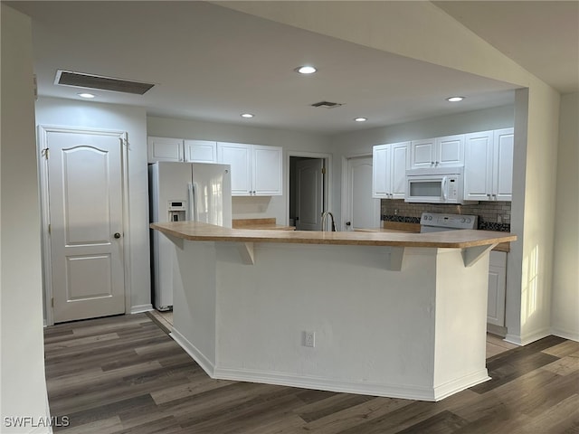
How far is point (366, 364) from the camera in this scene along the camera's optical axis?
2795 mm

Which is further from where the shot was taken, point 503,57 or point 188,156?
point 188,156

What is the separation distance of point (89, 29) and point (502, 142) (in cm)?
367

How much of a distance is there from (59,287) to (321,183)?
3942mm

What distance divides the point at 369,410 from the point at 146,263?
3050 mm

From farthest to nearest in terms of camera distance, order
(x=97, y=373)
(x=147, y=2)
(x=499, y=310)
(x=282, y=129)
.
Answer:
(x=282, y=129), (x=499, y=310), (x=97, y=373), (x=147, y=2)

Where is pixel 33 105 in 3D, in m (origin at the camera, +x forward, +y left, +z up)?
(2.14, 1.34, 0.58)

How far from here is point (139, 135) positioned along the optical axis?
453cm

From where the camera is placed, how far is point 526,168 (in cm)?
365

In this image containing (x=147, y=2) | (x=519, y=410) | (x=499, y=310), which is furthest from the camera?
(x=499, y=310)

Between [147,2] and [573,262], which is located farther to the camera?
[573,262]

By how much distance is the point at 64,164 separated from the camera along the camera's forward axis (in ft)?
13.6

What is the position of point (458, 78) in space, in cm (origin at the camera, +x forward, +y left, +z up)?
(325, -134, 110)

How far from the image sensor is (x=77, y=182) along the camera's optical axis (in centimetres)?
421

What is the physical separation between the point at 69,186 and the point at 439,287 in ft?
11.9

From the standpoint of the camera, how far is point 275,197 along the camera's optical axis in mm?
6152

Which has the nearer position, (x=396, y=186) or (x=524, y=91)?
(x=524, y=91)

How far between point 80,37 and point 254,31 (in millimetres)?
1040

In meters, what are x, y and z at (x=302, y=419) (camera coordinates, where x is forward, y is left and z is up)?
(2.48, -0.08, -1.22)

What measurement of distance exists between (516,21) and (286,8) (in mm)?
1656

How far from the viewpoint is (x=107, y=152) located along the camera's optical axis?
14.2 feet

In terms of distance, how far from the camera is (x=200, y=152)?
512cm

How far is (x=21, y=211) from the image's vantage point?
210 cm
